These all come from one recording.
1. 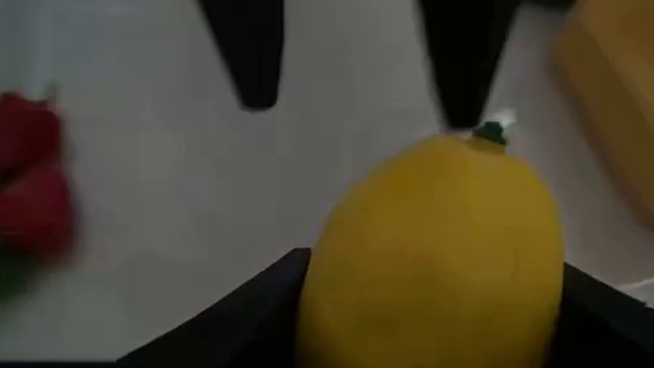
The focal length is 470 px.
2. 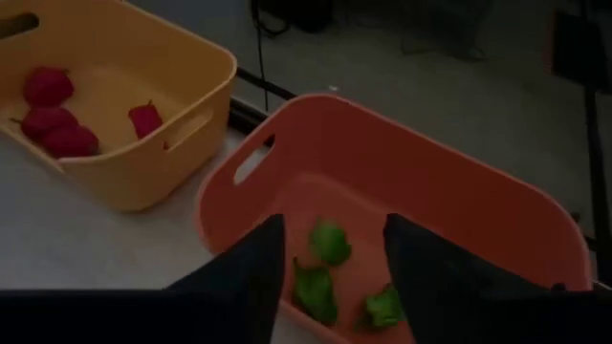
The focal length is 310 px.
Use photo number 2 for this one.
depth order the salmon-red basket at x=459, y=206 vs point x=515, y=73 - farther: point x=515, y=73
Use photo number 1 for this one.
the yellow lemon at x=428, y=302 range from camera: 7.0cm
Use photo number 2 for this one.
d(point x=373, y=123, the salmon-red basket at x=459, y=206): 8.7cm
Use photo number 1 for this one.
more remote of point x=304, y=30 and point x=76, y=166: point x=304, y=30
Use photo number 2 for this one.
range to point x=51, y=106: 27.4cm
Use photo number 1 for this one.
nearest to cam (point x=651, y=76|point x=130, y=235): point x=130, y=235
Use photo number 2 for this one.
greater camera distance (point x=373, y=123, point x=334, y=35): point x=334, y=35
